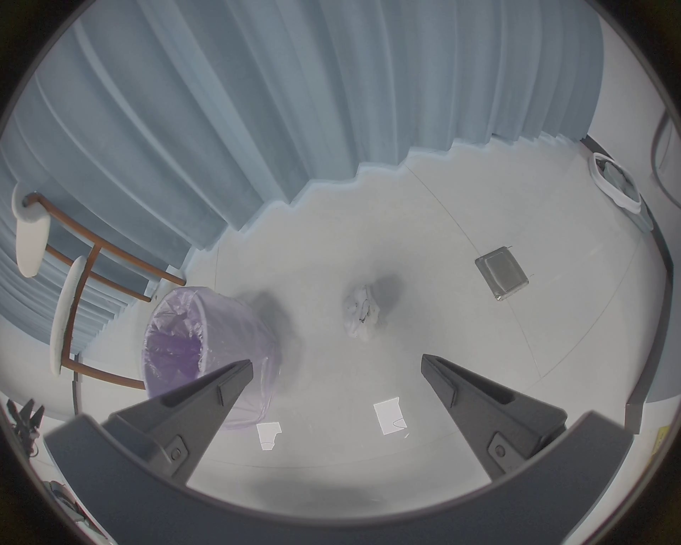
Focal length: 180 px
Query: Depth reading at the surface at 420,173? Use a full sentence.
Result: The surface at 420,173 appears at a camera distance of 21.4 in.
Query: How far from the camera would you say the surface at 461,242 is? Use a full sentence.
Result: Relative to the camera, the surface at 461,242 sits at a depth of 16.5 in.
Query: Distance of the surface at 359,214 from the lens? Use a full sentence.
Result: From the viewpoint of this photo, the surface at 359,214 is 21.0 in away.
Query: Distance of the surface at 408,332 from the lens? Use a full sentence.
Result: The camera depth at the surface at 408,332 is 14.6 in.
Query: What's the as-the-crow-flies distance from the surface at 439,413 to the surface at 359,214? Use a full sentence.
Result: The surface at 359,214 lies at a distance from the surface at 439,413 of about 21.3 in.
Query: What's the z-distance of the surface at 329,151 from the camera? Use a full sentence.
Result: Measured from the camera, the surface at 329,151 is 19.4 in away.
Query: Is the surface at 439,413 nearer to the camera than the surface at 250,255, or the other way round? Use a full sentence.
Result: Between the surface at 250,255 and the surface at 439,413, the one more in the foreground is the surface at 439,413.
